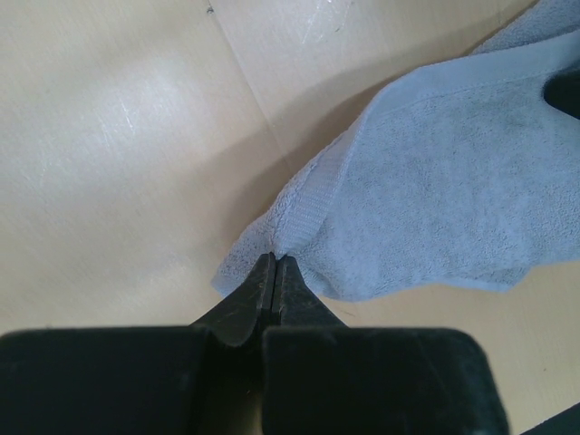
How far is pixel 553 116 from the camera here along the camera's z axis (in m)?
0.191

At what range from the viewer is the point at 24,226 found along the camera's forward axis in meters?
0.178

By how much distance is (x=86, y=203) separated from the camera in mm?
180

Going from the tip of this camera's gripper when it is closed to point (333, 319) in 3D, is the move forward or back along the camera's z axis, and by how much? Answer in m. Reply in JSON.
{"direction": "back", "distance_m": 0.070}

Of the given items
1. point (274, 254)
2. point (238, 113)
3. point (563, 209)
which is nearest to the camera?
point (274, 254)

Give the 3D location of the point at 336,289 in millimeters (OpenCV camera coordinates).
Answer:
(25, 38, 203)

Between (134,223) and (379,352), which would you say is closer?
(379,352)

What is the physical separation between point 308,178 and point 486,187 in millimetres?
105

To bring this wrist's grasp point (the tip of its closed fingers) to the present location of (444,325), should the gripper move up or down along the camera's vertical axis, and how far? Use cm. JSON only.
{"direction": "down", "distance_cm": 5.8}

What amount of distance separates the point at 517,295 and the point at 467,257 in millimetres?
86

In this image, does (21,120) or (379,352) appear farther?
(21,120)

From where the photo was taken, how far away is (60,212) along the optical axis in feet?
0.587

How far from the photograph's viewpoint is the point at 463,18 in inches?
7.19

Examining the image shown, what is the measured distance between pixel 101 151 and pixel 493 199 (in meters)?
0.212

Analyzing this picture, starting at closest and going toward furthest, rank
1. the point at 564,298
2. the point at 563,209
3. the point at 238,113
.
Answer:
the point at 238,113, the point at 563,209, the point at 564,298

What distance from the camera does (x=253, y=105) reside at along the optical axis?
17.8cm

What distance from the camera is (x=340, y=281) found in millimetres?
199

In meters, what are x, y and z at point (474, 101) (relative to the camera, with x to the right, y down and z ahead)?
(0.096, -0.064, 0.185)

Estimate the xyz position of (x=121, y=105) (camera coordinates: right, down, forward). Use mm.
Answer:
(-82, -56, 168)

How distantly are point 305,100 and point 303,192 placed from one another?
51 millimetres

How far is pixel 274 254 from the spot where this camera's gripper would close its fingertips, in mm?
6

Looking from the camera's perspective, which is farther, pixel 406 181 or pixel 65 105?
pixel 406 181

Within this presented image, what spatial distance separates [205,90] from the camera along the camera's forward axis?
0.172 metres

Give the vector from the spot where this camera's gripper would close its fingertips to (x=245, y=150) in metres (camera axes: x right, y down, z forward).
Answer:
(-0.019, -0.054, 0.036)

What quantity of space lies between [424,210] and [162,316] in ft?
0.537

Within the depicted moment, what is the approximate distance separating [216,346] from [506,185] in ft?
0.685

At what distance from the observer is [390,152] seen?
0.186 m
